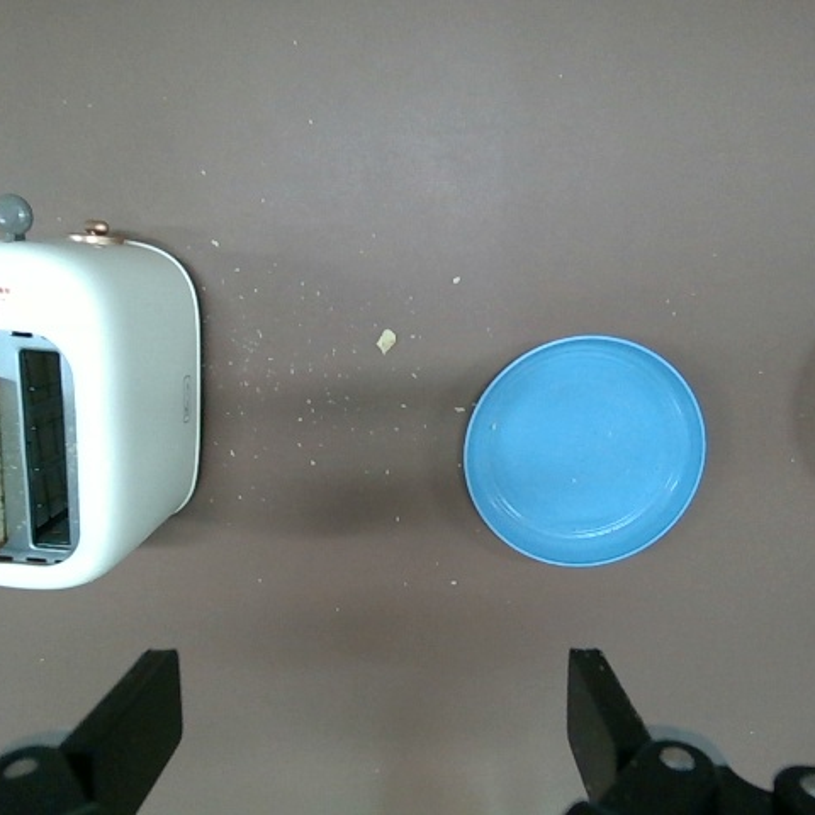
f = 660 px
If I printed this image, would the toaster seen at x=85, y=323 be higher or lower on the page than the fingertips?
Higher.

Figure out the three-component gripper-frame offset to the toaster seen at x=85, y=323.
Left 0.186 meters, up 0.096 meters, forward 0.231 meters.

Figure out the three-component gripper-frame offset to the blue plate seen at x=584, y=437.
Right 0.150 meters, up 0.009 meters, forward 0.393 meters.

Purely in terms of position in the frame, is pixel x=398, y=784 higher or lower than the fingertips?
Lower.

